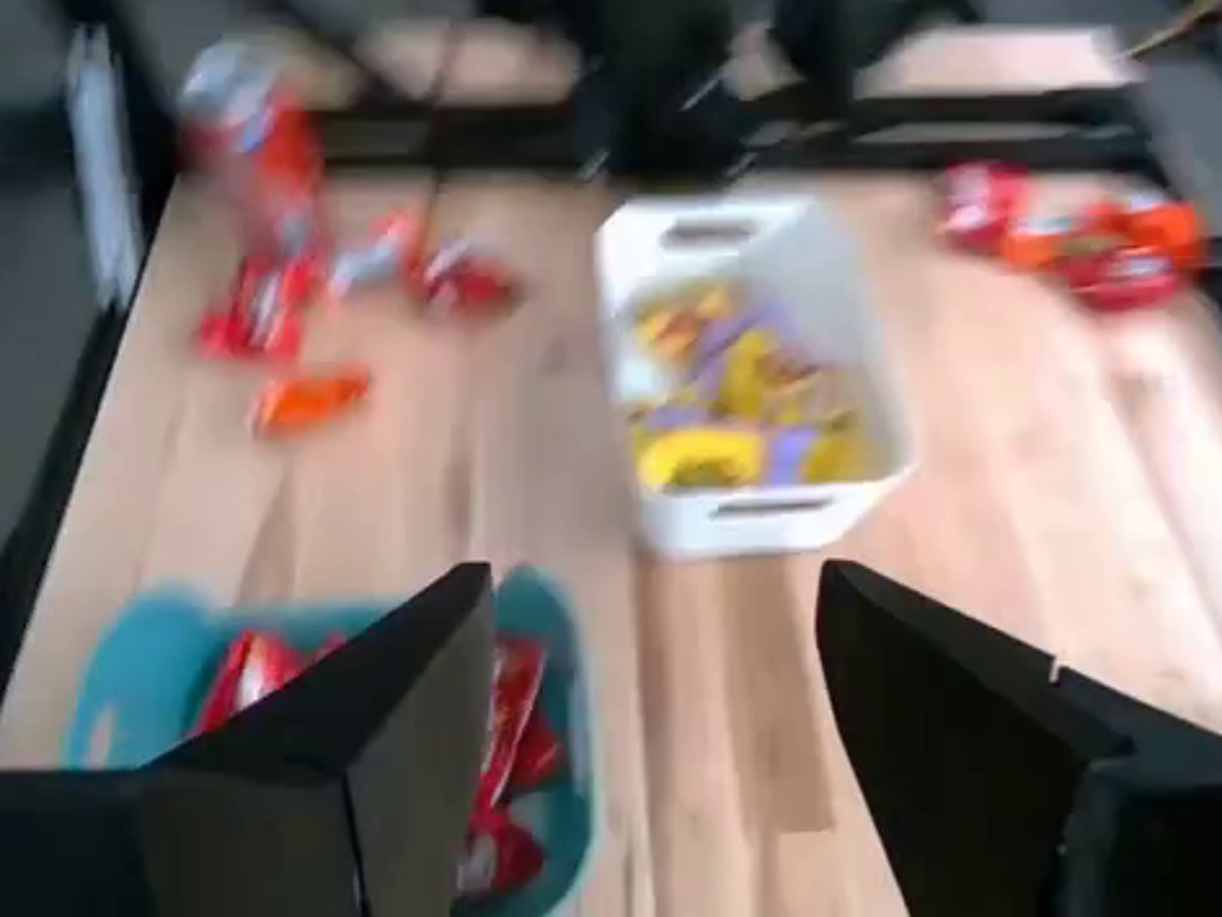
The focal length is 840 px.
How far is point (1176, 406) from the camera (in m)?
0.521
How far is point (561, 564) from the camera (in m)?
0.456
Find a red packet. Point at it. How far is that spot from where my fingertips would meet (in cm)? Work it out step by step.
Where the fingertips would meet: at (670, 595), depth ≈ 10.9 cm
Red packet: at (517, 654), depth ≈ 39.6 cm
Forward = object depth - fingertip depth = 39.6 - 10.9 = 28.7 cm
Right of the fingertips ≈ -4.4 cm
Down from the fingertips ≈ 7.7 cm
Distance = √(forward² + right² + down²) = √(28.7² + (-4.4)² + 7.7²) = 30.0 cm
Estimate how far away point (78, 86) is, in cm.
52.1
